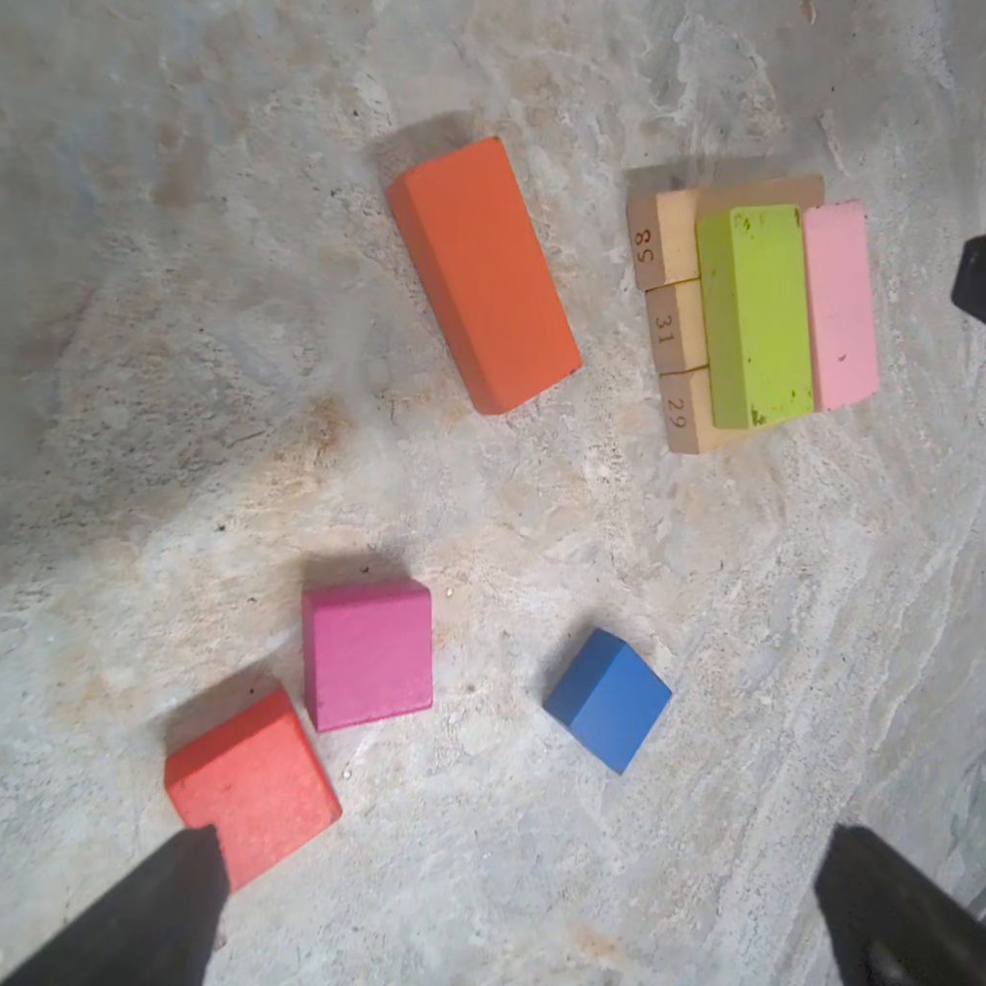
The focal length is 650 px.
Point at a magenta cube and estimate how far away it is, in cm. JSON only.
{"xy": [365, 626], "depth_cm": 15.9}
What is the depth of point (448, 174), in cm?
15.9
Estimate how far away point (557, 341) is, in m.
0.178
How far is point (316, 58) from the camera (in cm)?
15.7
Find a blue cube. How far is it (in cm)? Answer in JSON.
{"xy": [610, 695], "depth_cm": 19.8}
